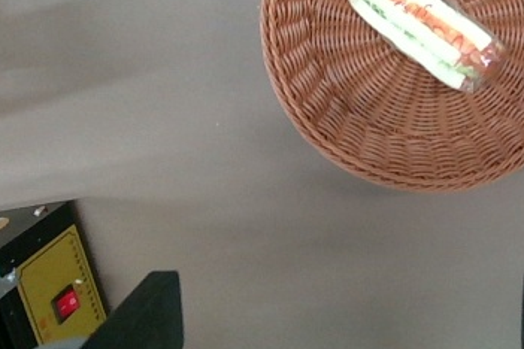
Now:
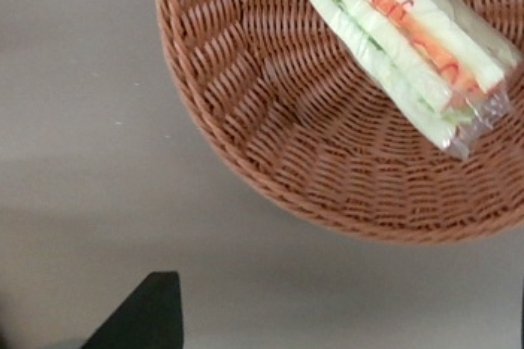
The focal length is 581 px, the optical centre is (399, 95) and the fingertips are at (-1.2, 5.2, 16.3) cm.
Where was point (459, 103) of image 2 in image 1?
[465, 61]
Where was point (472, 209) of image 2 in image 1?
[480, 162]
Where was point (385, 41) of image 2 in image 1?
[415, 31]
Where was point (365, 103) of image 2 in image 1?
[398, 93]
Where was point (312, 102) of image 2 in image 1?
[361, 95]
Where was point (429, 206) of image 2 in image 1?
[449, 164]
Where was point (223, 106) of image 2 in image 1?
[302, 96]
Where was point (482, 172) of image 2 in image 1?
[485, 138]
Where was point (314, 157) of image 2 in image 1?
[363, 135]
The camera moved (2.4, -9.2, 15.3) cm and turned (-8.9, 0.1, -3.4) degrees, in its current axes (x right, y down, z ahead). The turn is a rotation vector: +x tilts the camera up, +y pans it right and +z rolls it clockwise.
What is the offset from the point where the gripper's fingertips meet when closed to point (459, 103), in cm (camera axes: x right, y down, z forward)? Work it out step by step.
Same point in image 1: (465, 61)
Lens distortion: small
Without the rotation = (465, 61) rotated by (8.9, -0.1, 3.4) degrees = (470, -27)
Disparity in y = -27 − 103 = -130 px
Pixels from centre = -27 − 95 = -122 px
Depth = (focal length × move down − pixels from centre × move ahead) / disparity = (581 × (-9.2) − (-122) × 15.3) / (-130) = (-5345.2 − (-1866.6)) / (-130) = -3478.6 / (-130) = 26.8 cm
Right of the camera = (x − centre x) × depth / focal length = (459 − 399) × 26.8 / 581 = 2.8 cm
Down from the camera = (y − centre y) × depth / focal length = (103 − 95) × 26.8 / 581 = 0.4 cm
From the fingertips = (right, down, depth) − fingertips = (2.8, 0.4, 26.8) − (-1.2, 5.2, 16.3) = (4.0, -4.8, 10.5) cm
Between the fingers? no
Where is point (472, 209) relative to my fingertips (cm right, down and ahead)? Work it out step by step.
Same point in image 1: (480, 162)
Lens distortion: small
Without the rotation = (480, 162) rotated by (8.9, -0.1, 3.4) degrees = (477, 76)
Disparity in y = 76 − 209 = -133 px
Pixels from centre = 76 − 95 = -19 px
Depth = (focal length × move down − pixels from centre × move ahead) / disparity = (581 × (-9.2) − (-19) × 15.3) / (-133) = (-5345.2 − (-290.7)) / (-133) = -5054.5 / (-133) = 38.0 cm
Right of the camera = (x − centre x) × depth / focal length = (472 − 399) × 38.0 / 581 = 4.8 cm
Down from the camera = (y − centre y) × depth / focal length = (209 − 95) × 38.0 / 581 = 7.5 cm
From the fingertips = (right, down, depth) − fingertips = (4.8, 7.5, 38.0) − (-1.2, 5.2, 16.3) = (6.0, 2.3, 21.7) cm
Between the fingers? no
